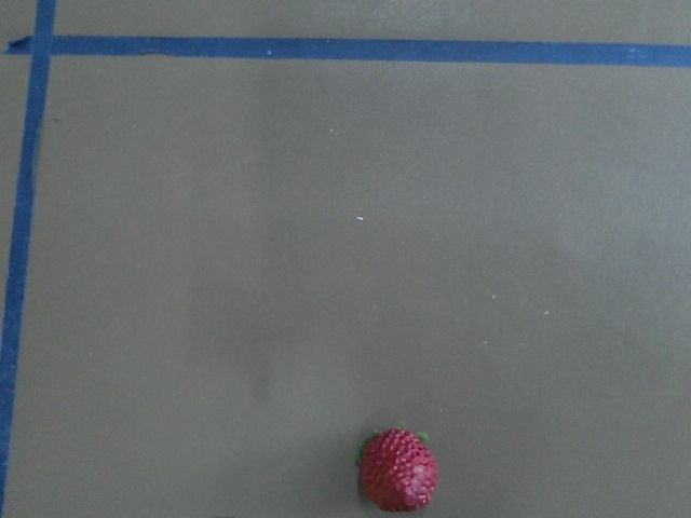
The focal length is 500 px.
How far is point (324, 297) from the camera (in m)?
0.225
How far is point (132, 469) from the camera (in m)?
0.225
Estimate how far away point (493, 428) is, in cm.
21.7
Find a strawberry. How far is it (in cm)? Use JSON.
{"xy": [400, 468], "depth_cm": 19.1}
